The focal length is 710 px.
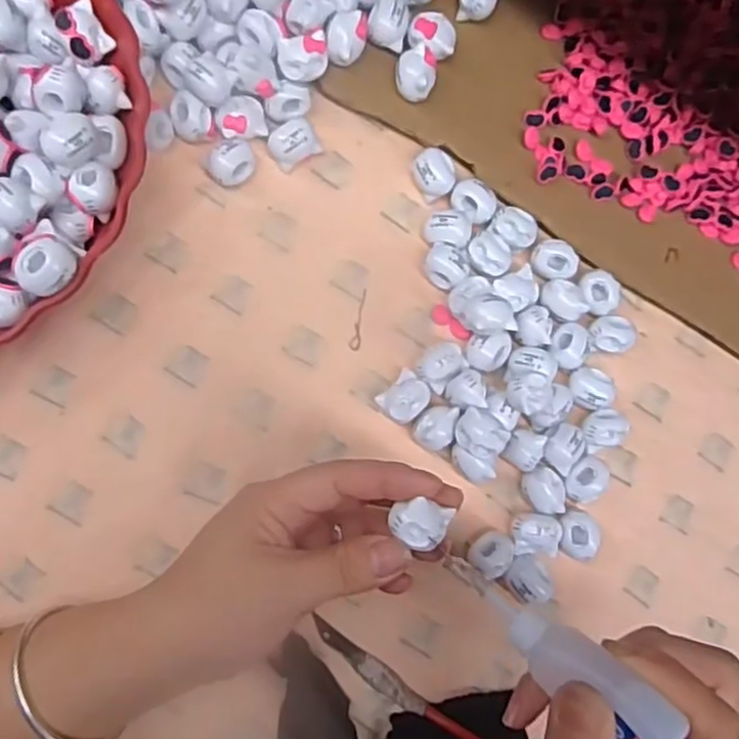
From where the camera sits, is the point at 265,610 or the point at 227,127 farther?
the point at 227,127

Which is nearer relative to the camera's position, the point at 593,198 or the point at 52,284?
the point at 52,284

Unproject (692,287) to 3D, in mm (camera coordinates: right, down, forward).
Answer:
(179, -45, 401)

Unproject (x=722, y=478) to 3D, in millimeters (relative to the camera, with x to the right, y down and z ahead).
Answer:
(195, 61, 399)

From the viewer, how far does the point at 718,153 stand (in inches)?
15.99

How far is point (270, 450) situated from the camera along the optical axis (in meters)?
0.360

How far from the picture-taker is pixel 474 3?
1.266 feet

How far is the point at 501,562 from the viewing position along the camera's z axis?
354mm

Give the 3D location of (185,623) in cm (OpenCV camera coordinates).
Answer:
(-7.0, 9.7, 26.5)

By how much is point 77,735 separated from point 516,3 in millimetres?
426

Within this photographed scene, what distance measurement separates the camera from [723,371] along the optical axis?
40.8 centimetres

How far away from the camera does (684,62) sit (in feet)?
1.364

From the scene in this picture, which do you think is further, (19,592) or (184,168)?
(184,168)

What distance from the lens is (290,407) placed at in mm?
364

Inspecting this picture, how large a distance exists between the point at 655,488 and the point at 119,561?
0.284 metres

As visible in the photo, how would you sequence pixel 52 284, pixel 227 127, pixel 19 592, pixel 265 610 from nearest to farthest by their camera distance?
1. pixel 265 610
2. pixel 52 284
3. pixel 19 592
4. pixel 227 127

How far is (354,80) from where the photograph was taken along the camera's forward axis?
0.385 metres

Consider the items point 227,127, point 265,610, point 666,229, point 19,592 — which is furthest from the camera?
point 666,229

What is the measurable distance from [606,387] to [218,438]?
0.205 meters

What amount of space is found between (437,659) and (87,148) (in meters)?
0.298

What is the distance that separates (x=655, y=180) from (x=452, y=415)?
0.173 m

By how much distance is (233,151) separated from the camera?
1.183ft

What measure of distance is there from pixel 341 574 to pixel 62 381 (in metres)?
0.175
